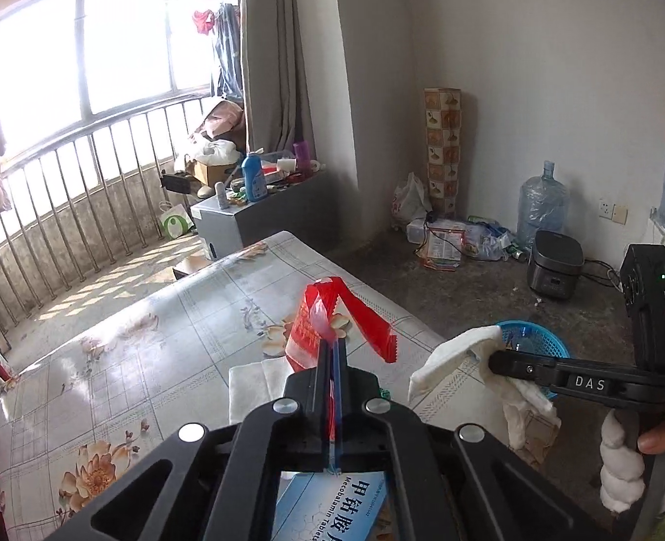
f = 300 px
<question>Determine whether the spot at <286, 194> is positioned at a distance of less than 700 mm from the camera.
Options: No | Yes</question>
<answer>No</answer>
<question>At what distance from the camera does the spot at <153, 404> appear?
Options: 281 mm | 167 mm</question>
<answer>281 mm</answer>
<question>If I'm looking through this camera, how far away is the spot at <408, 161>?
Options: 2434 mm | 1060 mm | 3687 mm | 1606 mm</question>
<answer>1606 mm</answer>
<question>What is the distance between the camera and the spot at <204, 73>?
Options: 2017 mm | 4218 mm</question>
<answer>2017 mm</answer>
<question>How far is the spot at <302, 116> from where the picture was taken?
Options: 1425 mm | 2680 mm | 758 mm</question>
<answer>1425 mm</answer>
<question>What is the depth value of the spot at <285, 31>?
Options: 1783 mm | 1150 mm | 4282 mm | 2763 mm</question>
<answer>1150 mm</answer>
